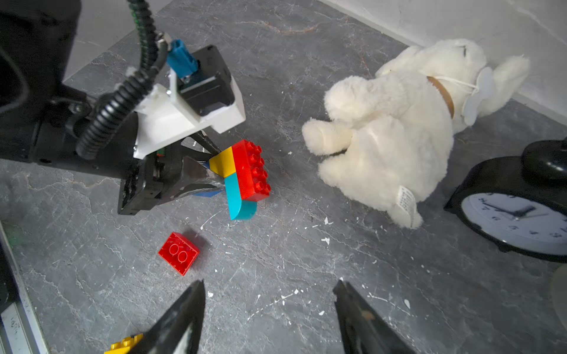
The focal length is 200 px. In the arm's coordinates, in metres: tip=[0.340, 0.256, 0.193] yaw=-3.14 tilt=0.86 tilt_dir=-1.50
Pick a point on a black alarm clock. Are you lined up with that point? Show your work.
Black alarm clock: at (508, 201)
Spot straight below the gripper: (284, 274)
Offset right in the picture ≈ 0.225 m
Offset up in the picture ≈ 0.068 m
Picture right, in the arm's axes = (cos(yaw), sin(yaw)) = (cos(-3.14), sin(-3.14)) = (-1.000, -0.002)
Picture up, in the arm's axes = (-sin(yaw), cos(yaw)) = (0.002, -1.000)
Move = offset right * picture right + offset up * picture up = 0.225 * (-1.000, -0.002) + 0.068 * (0.002, -1.000) = (-0.225, -0.068) m
Goal = tip + move = (0.340, 0.256) + (-0.225, -0.068) = (0.115, 0.188) m
Distance to move = sqrt((-0.225)^2 + (-0.068)^2) = 0.235 m
Lined up (within 0.02 m)? 0.235 >= 0.02, so no
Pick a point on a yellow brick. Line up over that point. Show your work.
Yellow brick: at (221, 164)
Spot straight below the gripper: (284, 274)
Offset right in the picture ≈ -0.068 m
Offset up in the picture ≈ 0.110 m
Picture right, in the arm's axes = (cos(yaw), sin(yaw)) = (cos(-3.14), sin(-3.14)) = (-1.000, -0.002)
Picture up, in the arm's axes = (-sin(yaw), cos(yaw)) = (0.002, -1.000)
Move = offset right * picture right + offset up * picture up = -0.068 * (-1.000, -0.002) + 0.110 * (0.002, -1.000) = (0.068, -0.110) m
Goal = tip + move = (0.340, 0.256) + (0.068, -0.110) = (0.408, 0.146) m
Distance to move = sqrt(0.068^2 + (-0.110)^2) = 0.129 m
Lined up before moving (within 0.02 m)? 0.129 >= 0.02, so no
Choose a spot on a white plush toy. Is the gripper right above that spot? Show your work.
White plush toy: at (392, 124)
Spot straight below the gripper: (284, 274)
Offset right in the picture ≈ 0.104 m
Offset up in the picture ≈ 0.123 m
Picture right, in the arm's axes = (cos(yaw), sin(yaw)) = (cos(-3.14), sin(-3.14)) = (-1.000, -0.002)
Picture up, in the arm's axes = (-sin(yaw), cos(yaw)) = (0.002, -1.000)
Move = offset right * picture right + offset up * picture up = 0.104 * (-1.000, -0.002) + 0.123 * (0.002, -1.000) = (-0.104, -0.123) m
Goal = tip + move = (0.340, 0.256) + (-0.104, -0.123) = (0.236, 0.133) m
Distance to move = sqrt((-0.104)^2 + (-0.123)^2) = 0.161 m
Lined up (within 0.02 m)? 0.161 >= 0.02, so no
